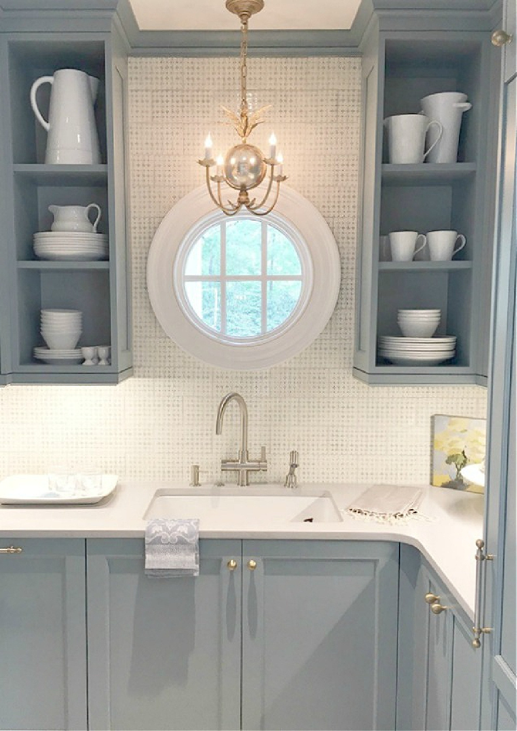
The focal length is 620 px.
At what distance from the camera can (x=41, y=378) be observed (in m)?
2.24

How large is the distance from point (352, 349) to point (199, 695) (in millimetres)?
1377

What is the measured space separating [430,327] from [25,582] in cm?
167

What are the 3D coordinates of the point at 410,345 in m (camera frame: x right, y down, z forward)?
(0.55, -0.07, 2.25)

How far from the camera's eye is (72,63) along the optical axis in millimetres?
2352

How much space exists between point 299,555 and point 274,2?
1.84 meters

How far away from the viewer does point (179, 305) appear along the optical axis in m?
2.47

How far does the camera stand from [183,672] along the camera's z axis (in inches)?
81.4

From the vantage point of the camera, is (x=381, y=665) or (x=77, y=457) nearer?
(x=381, y=665)

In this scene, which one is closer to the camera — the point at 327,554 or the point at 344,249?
the point at 327,554

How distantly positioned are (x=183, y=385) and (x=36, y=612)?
98 cm

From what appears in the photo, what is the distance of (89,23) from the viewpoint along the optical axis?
210 centimetres

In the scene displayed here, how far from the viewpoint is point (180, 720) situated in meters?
2.08

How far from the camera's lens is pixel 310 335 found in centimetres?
248

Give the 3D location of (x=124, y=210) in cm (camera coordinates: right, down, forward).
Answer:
(-51, -59, 237)

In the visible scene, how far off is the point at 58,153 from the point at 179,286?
65 cm

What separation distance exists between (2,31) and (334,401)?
1.80 m

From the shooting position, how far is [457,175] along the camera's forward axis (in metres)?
2.24

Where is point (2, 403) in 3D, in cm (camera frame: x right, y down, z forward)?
(-104, 16, 253)

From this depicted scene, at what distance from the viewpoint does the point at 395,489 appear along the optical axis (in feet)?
8.00

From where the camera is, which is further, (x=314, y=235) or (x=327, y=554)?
(x=314, y=235)
